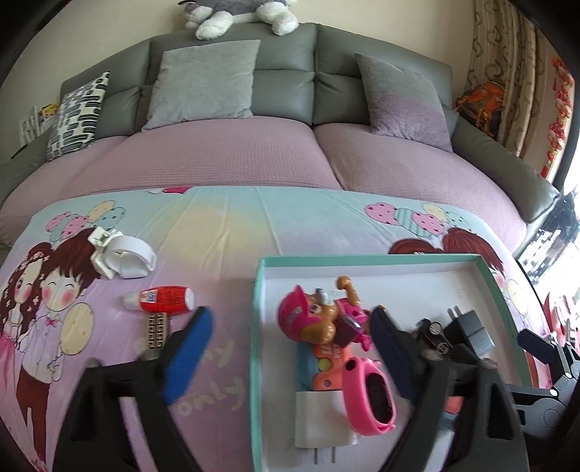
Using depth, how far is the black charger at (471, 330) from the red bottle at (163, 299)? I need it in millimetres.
About 294 millimetres
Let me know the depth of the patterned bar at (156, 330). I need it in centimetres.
About 16.0 centimetres
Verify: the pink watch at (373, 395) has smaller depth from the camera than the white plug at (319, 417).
No
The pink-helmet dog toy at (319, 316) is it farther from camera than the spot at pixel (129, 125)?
No
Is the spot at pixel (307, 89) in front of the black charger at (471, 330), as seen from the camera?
No
